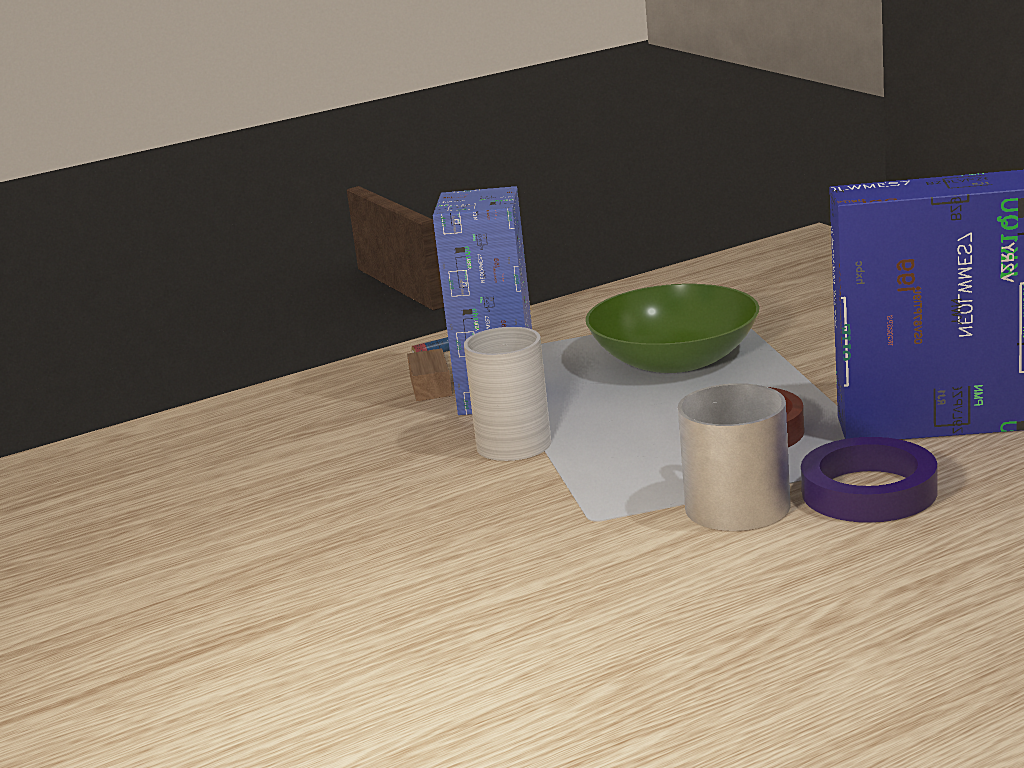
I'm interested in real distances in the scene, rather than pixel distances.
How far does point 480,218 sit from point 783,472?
14.72 inches

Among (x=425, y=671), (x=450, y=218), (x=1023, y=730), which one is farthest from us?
(x=450, y=218)

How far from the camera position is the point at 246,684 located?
1.19 metres

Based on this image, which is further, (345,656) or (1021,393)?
(1021,393)

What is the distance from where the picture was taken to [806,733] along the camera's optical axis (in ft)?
3.50

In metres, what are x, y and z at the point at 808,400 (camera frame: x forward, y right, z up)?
(1.540, 0.266, -0.015)

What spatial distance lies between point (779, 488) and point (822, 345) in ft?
1.22

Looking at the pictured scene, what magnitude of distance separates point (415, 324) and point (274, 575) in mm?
2664

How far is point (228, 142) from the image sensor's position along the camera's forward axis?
5903mm

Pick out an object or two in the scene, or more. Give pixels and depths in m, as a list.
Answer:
- box (479, 270): 1.536 m
- block (429, 374): 1.630 m

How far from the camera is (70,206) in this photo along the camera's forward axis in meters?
5.32

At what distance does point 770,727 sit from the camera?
1.08m

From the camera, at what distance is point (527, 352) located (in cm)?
145.8

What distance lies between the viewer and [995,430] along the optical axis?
143.6 centimetres

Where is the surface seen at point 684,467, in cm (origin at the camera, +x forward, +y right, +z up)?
(133.7, 13.4, -6.5)

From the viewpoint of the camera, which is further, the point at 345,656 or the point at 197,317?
the point at 197,317

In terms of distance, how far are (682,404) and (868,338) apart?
0.600 feet

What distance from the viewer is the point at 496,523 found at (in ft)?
4.53
